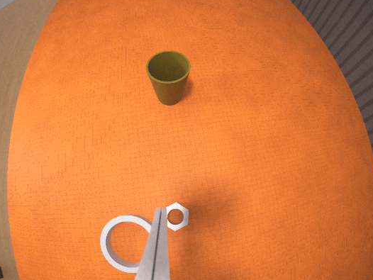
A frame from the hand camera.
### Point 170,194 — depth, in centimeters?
28.7

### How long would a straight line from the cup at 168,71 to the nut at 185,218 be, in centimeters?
24.6

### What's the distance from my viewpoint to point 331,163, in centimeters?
32.1

